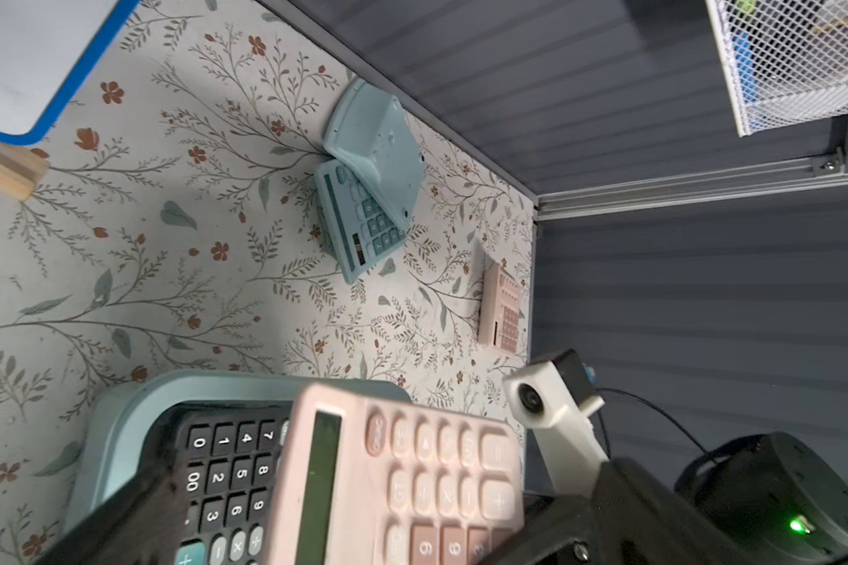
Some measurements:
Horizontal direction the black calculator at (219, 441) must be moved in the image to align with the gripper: right.
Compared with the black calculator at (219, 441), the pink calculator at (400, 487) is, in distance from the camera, closer.
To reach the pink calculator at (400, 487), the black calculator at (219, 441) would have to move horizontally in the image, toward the right.
